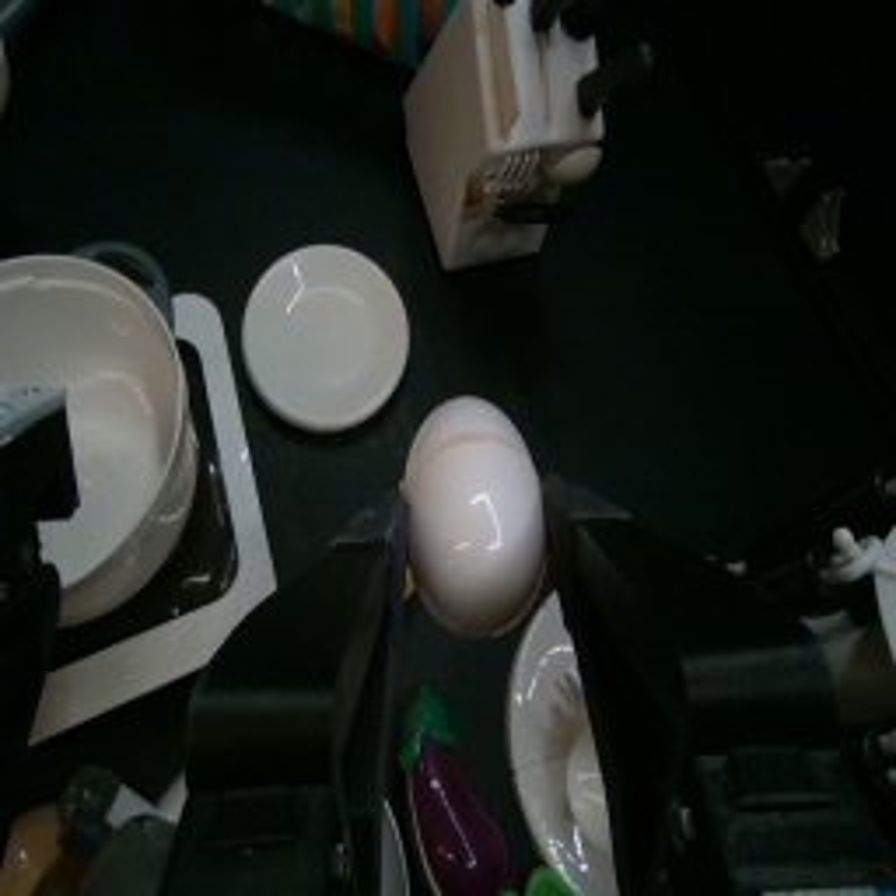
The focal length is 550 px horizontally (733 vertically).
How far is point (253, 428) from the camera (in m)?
0.324
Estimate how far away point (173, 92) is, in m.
0.400
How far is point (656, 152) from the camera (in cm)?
50.2
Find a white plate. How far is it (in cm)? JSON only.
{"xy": [323, 330], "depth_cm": 35.0}
